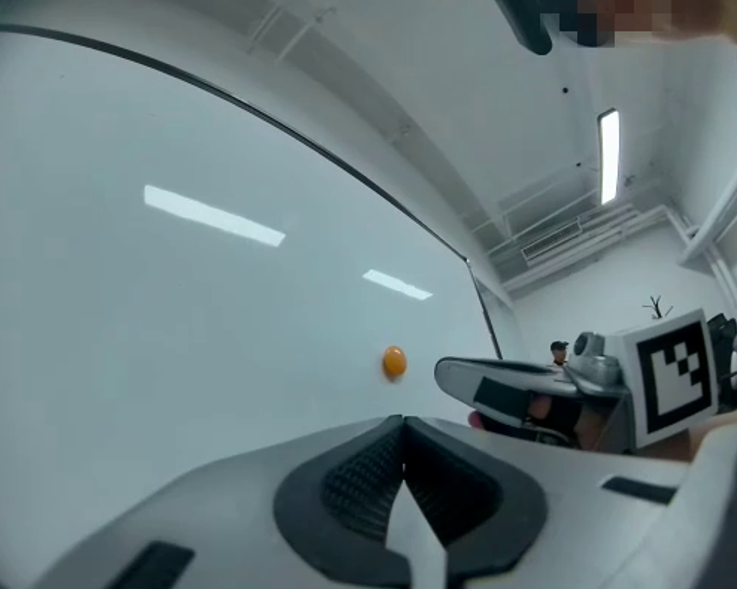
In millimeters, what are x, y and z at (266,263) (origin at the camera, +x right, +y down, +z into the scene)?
(-83, -26, 178)

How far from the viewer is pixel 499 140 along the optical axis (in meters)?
1.816

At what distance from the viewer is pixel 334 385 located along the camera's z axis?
0.169 m

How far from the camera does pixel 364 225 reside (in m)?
0.305

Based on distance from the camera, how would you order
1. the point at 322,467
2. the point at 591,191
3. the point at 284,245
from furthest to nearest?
the point at 591,191 → the point at 284,245 → the point at 322,467

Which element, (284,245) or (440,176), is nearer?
(284,245)

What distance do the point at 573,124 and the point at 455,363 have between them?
10.209 ft

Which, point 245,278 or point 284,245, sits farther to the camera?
point 284,245

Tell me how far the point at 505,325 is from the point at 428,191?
1.835m

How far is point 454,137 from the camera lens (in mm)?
1783

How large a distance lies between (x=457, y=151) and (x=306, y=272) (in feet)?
7.784

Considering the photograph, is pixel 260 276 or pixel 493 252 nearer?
pixel 260 276

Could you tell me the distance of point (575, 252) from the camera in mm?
2400

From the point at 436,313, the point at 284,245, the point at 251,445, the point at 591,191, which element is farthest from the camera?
the point at 591,191

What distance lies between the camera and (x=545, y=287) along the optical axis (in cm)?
306.0

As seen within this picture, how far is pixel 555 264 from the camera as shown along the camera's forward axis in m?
2.666

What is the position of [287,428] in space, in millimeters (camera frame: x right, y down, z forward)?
(-55, 86, 131)

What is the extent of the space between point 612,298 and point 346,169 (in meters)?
4.018

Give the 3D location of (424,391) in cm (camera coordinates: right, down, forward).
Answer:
(6.1, 11.0, 23.4)

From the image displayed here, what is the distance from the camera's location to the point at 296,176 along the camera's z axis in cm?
24.9

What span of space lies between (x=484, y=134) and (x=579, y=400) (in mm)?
2558

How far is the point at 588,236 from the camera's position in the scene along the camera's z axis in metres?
2.240

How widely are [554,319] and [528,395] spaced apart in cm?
393.5
